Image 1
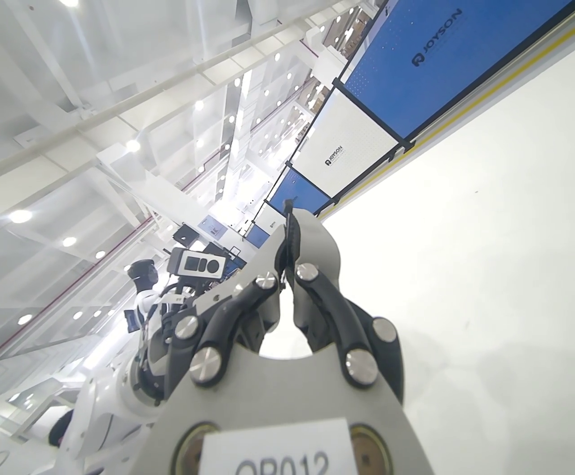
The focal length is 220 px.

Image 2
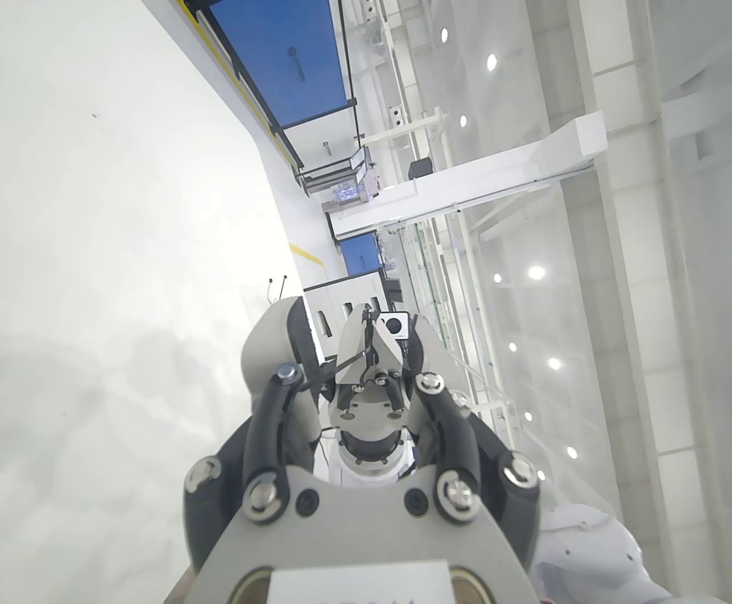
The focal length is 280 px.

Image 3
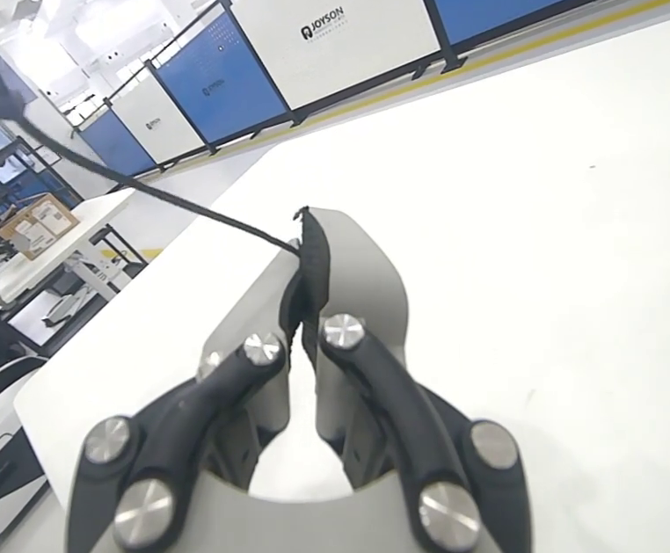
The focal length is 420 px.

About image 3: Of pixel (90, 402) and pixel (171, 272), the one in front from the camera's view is pixel (90, 402).
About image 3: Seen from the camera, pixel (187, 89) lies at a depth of 3.40 meters.
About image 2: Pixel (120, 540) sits 0.15 meters from the camera.
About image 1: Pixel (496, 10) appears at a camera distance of 1.39 meters.
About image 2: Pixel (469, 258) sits 4.60 meters from the camera.
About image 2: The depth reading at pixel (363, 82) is 4.44 meters.
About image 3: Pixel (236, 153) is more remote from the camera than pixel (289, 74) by 0.47 meters.
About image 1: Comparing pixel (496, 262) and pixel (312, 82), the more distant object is pixel (312, 82).
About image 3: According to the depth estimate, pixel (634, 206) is 0.24 meters from the camera.
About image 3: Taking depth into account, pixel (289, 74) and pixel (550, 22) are 1.73 meters apart.
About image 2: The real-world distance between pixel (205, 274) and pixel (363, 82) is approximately 5.82 meters.
